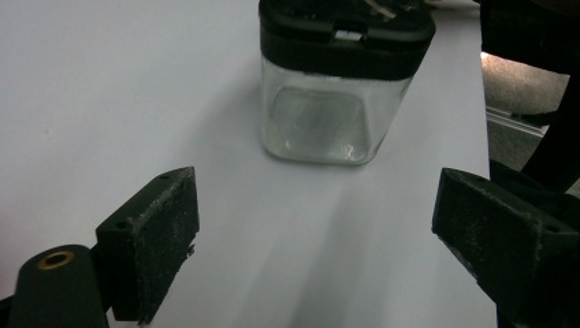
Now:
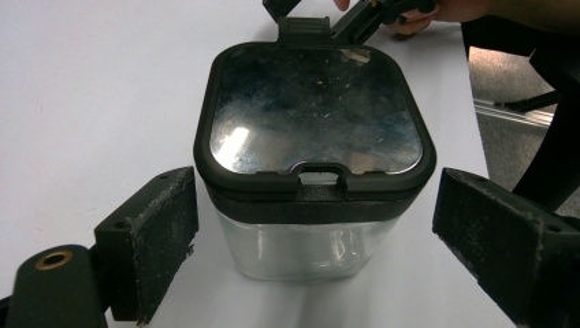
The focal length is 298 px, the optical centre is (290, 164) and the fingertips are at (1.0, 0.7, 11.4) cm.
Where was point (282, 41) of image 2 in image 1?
out of view
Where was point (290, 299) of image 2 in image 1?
[305, 180]
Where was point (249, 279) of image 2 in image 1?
[269, 155]
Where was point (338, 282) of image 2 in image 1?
[349, 171]
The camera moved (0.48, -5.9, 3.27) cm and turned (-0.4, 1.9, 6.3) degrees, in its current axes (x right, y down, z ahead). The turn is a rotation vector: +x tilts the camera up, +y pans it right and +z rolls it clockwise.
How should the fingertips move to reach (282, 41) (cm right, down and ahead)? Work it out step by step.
In image 1: out of view, so can't triangulate
Depth ~ 12.5 cm
Right of the camera = (x - centre x) * depth / focal length = (282 - 290) * 12.5 / 298 = -0.3 cm
Down from the camera = (y - centre y) * depth / focal length = (41 - 164) * 12.5 / 298 = -5.2 cm
From the fingertips = (right, down, depth) - fingertips = (-0.3, -5.2, 12.5) - (1.0, 0.7, 11.4) = (-1.3, -5.9, 1.1) cm
Would closing now pinch that exact spot? no
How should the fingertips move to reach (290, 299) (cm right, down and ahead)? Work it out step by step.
In image 1: (305, 180)
Lens distortion: small
Corrected for the turn = (305, 180) rotated by (0.4, -1.9, -6.3) degrees = (297, 177)
Parallax in y = 177 - 299 = -122 px
Pixels from centre = 177 - 164 = 13 px
Depth = (focal length * move down - pixels from centre * move ahead) / parallax = (298 * (-5.9) - 13 * 3.27) / (-122) = (-1758.2 - 42.51) / (-122) = -1800.71 / (-122) = 14.8 cm
Right of the camera = (x - centre x) * depth / focal length = (290 - 290) * 14.8 / 298 = 0.0 cm
Down from the camera = (y - centre y) * depth / focal length = (299 - 164) * 14.8 / 298 = 6.7 cm
From the fingertips = (right, down, depth) - fingertips = (0.0, 6.7, 14.8) - (1.0, 0.7, 11.4) = (-1.0, 6.0, 3.4) cm
Would closing now pinch that exact spot? no
